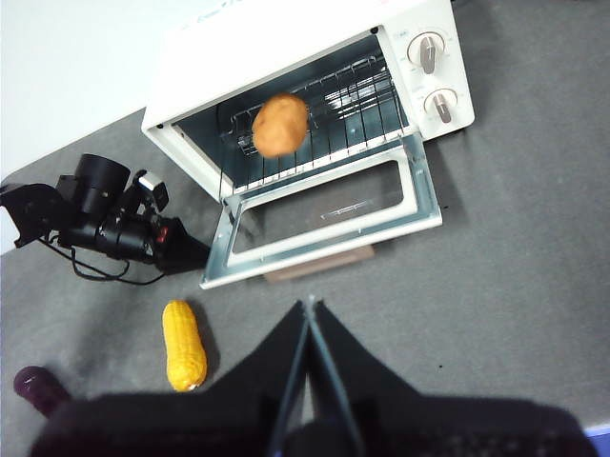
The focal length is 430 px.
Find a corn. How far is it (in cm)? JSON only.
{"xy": [187, 361], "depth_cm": 50.2}
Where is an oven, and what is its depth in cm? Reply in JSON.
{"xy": [376, 67], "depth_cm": 59.7}
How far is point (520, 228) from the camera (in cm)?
45.9
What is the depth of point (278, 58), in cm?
44.9
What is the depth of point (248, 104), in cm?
63.8
